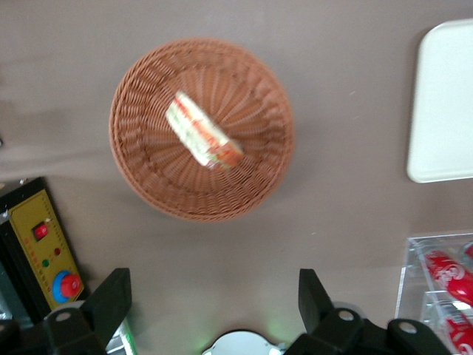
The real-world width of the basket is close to 29 centimeters.
